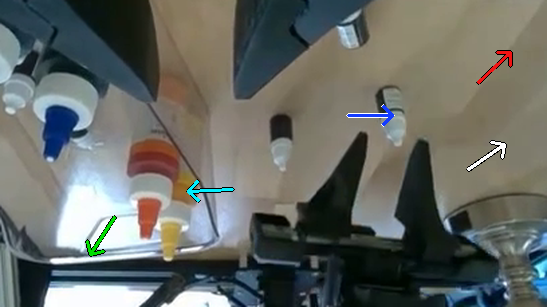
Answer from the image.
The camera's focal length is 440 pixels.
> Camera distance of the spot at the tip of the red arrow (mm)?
321 mm
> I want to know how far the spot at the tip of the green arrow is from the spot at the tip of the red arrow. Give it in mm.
583 mm
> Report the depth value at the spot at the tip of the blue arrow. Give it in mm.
331 mm
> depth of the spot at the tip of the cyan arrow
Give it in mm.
317 mm
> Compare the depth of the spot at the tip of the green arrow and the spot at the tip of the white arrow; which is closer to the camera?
the spot at the tip of the white arrow
